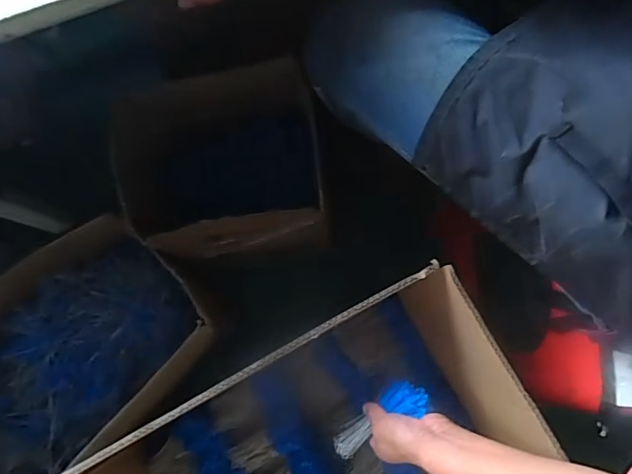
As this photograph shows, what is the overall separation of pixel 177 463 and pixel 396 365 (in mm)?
402

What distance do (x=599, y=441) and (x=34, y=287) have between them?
0.831 m

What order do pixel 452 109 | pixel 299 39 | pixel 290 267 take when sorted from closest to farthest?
pixel 452 109, pixel 299 39, pixel 290 267

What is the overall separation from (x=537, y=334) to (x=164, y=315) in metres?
0.561

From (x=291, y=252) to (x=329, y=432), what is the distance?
31.4 centimetres

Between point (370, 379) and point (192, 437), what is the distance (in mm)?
309

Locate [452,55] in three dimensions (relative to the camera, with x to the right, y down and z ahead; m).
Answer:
(0.117, -0.155, 0.390)

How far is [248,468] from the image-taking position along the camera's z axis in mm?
791

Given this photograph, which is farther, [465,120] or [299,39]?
[299,39]

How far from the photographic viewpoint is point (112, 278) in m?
0.790

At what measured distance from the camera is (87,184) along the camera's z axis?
2.478 feet

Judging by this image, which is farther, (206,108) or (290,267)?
(290,267)

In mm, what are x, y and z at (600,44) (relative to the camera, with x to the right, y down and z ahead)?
(283, -191, 447)

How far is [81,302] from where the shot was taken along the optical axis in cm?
77.5

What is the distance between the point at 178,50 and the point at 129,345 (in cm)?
46.1

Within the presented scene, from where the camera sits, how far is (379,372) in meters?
0.826

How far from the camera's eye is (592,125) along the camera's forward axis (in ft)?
1.185

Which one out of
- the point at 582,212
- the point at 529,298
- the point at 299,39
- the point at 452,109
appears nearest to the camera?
the point at 582,212

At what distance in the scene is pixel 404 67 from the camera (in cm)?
39.1

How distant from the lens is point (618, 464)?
0.499 meters

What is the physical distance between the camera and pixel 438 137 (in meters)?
0.392

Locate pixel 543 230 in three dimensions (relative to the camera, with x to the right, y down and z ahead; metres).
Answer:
(0.190, -0.005, 0.376)

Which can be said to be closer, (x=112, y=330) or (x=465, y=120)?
(x=465, y=120)
